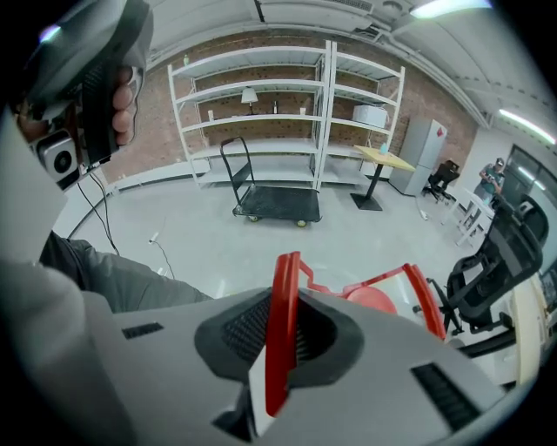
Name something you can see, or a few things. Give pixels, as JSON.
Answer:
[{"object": "round red cap", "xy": [372, 301]}]

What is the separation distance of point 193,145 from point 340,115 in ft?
9.366

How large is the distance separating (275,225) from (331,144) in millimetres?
1786

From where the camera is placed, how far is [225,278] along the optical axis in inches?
41.60

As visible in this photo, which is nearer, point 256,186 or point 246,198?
point 246,198

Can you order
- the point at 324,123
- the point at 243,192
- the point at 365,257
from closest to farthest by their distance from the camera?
the point at 365,257
the point at 324,123
the point at 243,192

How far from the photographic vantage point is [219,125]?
6.397ft

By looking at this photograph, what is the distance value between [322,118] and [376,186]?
1774 millimetres

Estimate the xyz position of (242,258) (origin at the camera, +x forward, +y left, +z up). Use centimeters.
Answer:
(120.2, 37.5, -32.1)

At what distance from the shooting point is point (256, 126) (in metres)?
2.011

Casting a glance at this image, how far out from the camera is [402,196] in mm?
2102

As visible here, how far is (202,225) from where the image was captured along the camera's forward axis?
1513 millimetres

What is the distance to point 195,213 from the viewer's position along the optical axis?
5.497ft

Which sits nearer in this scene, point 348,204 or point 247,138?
point 348,204

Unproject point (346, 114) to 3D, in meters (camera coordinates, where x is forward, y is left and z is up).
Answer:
(1.764, -1.133, 1.922)

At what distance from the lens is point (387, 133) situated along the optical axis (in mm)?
1382

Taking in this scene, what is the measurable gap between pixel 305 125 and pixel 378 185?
6.142ft

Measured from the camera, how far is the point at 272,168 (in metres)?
2.253
